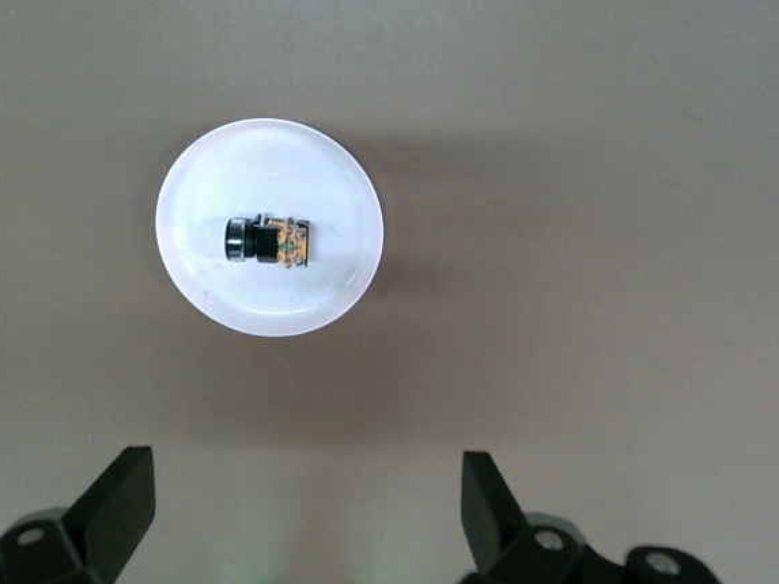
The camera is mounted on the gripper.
[INFO] in-plane offset from the gripper's centerline to the plate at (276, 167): left by 4 cm, up by 11 cm
[INFO] end effector approach distance the plate: 28 cm
